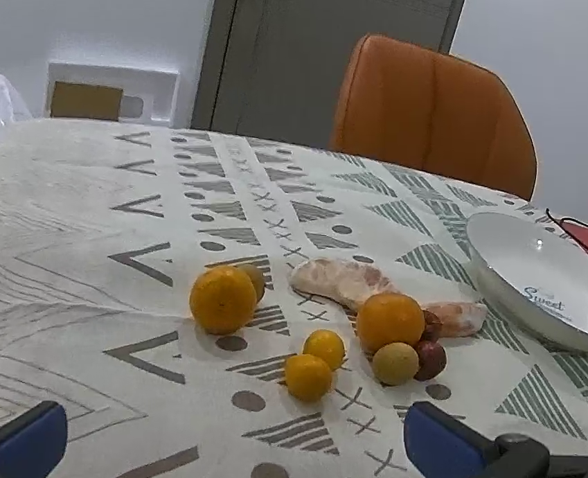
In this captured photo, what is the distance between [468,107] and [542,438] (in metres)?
0.800

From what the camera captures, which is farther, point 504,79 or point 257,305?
point 504,79

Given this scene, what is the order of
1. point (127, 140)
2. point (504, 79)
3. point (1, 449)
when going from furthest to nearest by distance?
point (504, 79) → point (127, 140) → point (1, 449)

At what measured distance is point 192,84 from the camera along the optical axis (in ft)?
5.616

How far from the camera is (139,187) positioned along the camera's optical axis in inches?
17.09

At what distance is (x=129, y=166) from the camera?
47.0 cm

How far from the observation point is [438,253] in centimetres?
46.0

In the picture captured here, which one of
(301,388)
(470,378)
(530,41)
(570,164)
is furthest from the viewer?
(530,41)

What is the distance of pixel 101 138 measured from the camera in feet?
1.717

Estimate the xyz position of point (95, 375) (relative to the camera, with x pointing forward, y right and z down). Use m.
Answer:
(0.240, -0.100, 0.068)

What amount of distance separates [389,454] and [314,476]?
4.7 centimetres

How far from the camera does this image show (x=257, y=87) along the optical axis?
1.766 m

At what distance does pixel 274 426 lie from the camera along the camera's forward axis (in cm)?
24.6

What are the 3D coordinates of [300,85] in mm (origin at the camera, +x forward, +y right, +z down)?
(1795, 30, -550)

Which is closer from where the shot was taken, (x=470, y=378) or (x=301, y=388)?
(x=301, y=388)

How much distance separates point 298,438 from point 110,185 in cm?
28.4

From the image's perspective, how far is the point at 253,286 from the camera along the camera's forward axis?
0.300 meters

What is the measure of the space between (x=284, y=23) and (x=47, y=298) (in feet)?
5.266

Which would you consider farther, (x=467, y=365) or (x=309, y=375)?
(x=467, y=365)

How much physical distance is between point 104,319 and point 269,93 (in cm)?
161.0

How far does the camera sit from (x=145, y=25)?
5.186 feet

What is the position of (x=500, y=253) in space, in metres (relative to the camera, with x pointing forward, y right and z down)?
(0.490, 0.208, 0.012)

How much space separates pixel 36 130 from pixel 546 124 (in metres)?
1.316
